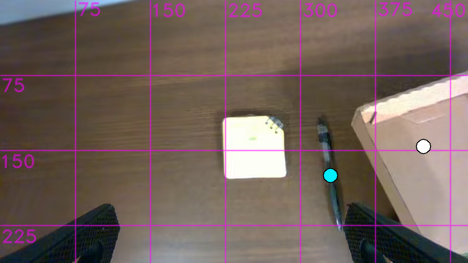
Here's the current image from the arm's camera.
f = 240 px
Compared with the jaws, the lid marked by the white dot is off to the right.
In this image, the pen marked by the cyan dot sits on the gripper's right.
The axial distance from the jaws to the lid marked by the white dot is 13 cm.
